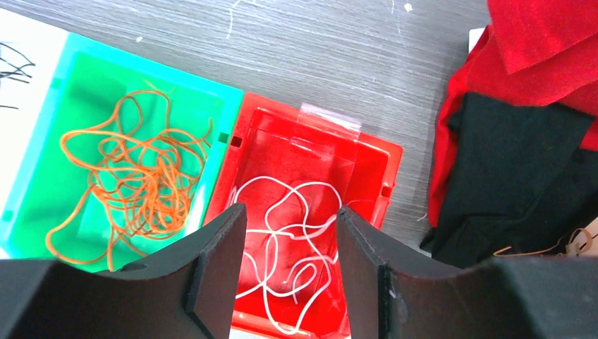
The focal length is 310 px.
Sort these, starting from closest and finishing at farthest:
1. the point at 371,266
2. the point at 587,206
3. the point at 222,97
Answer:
1. the point at 371,266
2. the point at 222,97
3. the point at 587,206

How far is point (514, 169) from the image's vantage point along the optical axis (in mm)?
253

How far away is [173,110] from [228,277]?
207 millimetres

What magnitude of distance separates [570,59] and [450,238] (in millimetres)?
152

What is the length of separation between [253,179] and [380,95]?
0.149m

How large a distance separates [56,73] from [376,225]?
0.776 ft

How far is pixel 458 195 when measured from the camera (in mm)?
261

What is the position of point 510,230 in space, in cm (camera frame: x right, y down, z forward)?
(18.0, 4.8, 25.3)

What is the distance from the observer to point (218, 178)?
0.205 metres

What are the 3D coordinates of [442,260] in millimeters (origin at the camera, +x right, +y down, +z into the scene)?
(118, 70, 243)

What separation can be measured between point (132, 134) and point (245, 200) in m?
0.116

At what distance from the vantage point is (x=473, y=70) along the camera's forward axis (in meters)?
0.193

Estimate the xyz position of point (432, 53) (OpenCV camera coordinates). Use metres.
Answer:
(0.139, -0.121, 0.307)

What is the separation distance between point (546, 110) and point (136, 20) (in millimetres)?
365

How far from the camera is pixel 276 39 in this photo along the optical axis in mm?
290

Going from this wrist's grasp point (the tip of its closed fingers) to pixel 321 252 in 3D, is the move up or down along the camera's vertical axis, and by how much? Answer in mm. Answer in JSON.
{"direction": "down", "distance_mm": 56}

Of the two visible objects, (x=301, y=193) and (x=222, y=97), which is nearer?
(x=222, y=97)

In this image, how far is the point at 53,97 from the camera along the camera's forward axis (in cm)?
19.4

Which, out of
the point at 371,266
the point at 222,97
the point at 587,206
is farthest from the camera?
the point at 587,206

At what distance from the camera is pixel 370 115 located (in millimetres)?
299

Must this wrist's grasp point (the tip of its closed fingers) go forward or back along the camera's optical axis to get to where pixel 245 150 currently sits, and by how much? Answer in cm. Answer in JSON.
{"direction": "forward", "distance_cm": 7.3}

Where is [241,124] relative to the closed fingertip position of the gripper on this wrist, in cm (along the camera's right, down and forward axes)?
(-3.3, -5.1, 5.8)

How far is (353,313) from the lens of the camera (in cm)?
10.7

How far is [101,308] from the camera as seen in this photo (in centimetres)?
4.4

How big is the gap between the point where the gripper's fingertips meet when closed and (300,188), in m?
0.139
